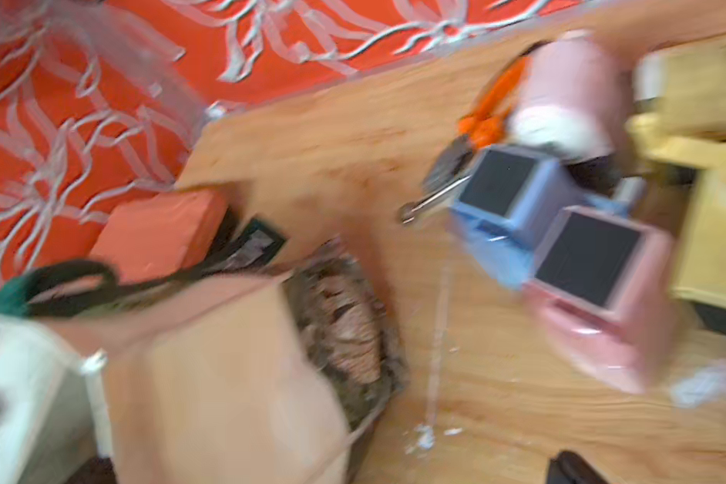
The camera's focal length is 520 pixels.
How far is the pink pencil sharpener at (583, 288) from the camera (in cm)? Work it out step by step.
Physical size ≈ 7.6 cm
Opposite edges: (532, 270), (674, 321)
Size in the image = sqrt((674 - 532)^2 + (321 - 270)^2) = 151 px
Depth = focal length * physical size / size in the image = 520 * 7.6 / 151 = 26.2 cm
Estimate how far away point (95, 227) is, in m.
0.819
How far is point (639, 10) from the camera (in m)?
0.440
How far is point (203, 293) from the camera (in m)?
0.320
